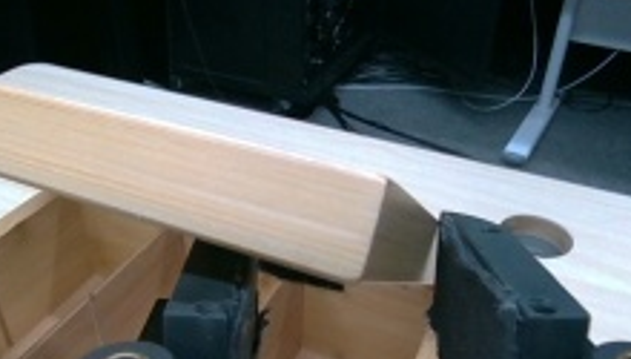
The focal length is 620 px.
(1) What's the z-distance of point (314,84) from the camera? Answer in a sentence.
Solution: The camera sees point (314,84) at a depth of 2.05m.
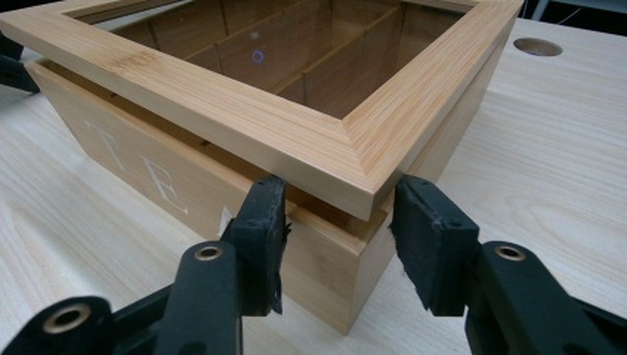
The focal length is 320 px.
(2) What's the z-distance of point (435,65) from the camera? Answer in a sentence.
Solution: The camera sees point (435,65) at a depth of 0.13m.
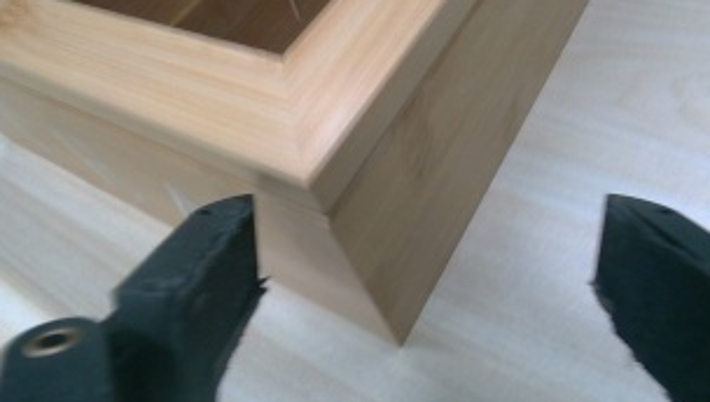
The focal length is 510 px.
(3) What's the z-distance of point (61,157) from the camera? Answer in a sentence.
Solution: The camera sees point (61,157) at a depth of 0.22m.
